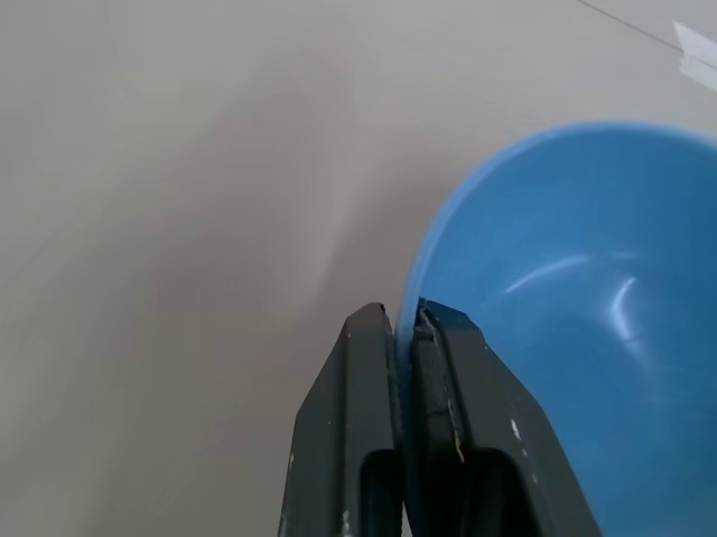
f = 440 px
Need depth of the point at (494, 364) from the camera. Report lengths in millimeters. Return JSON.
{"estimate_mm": 69}
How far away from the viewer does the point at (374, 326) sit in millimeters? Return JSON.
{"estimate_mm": 77}
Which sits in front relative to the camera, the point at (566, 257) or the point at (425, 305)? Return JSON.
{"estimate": "point at (425, 305)"}
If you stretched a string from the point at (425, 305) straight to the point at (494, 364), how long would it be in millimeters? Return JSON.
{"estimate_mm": 19}
